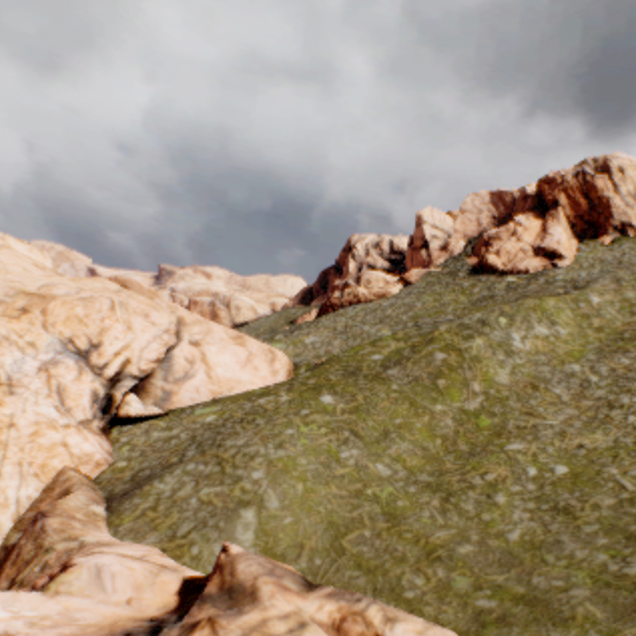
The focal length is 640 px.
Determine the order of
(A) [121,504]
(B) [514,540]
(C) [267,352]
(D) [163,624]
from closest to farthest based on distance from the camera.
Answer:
(D) [163,624] < (B) [514,540] < (A) [121,504] < (C) [267,352]

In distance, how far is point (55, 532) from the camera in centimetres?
2702

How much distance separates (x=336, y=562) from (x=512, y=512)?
29.4 feet

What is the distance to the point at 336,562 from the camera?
1020 inches

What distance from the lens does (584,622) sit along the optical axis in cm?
1943

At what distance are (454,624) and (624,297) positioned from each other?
1786 inches

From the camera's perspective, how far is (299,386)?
137ft

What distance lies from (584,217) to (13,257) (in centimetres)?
6280

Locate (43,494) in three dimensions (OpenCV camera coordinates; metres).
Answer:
(-13.54, 8.98, 32.70)

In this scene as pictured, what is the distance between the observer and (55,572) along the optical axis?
23.3 metres

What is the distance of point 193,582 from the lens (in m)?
23.8

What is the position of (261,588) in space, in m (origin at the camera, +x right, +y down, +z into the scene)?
(-1.82, 8.83, 20.06)

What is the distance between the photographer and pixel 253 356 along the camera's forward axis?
161ft

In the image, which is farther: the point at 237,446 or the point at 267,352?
the point at 267,352

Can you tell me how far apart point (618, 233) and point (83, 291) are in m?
62.1

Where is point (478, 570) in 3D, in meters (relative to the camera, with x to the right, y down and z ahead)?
(6.50, 10.27, 24.27)

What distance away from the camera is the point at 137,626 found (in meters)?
19.7

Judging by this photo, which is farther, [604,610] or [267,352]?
[267,352]

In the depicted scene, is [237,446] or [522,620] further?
[237,446]

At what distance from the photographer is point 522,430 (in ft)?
121

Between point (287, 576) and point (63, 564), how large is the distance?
29.2 ft

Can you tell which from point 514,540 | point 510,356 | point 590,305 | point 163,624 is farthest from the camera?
point 590,305

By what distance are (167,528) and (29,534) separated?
558 cm
